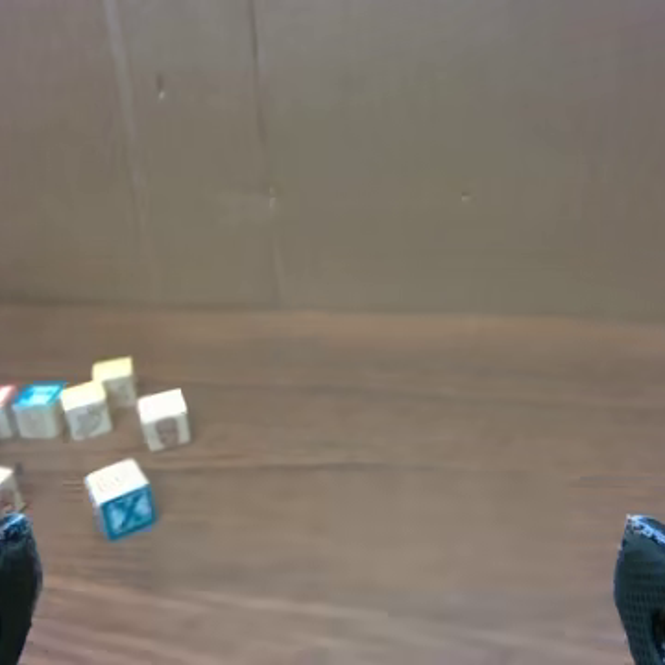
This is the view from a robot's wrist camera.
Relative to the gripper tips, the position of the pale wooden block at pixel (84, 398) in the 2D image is higher.
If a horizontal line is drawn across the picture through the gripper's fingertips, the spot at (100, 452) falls above it.
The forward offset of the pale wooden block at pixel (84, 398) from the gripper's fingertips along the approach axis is 31.3 centimeters.
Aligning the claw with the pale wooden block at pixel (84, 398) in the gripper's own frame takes 18.2 centimeters to the left and 16.1 centimeters down.
